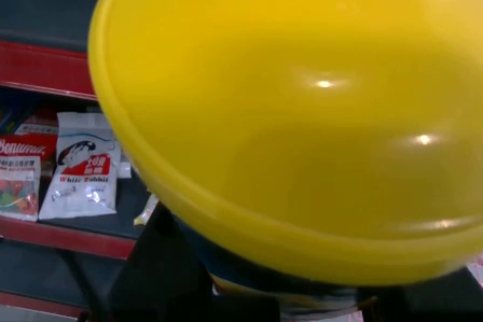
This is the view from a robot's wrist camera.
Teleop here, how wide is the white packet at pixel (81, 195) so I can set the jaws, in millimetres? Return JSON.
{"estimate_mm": 113}
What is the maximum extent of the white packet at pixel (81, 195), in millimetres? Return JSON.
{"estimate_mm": 207}
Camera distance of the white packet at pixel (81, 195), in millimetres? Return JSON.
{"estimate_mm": 648}
